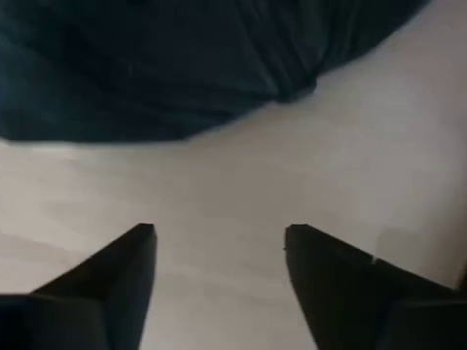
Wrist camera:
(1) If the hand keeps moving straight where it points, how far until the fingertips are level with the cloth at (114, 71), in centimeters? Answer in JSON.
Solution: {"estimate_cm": 6.0}
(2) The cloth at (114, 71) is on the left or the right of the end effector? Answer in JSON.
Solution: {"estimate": "left"}
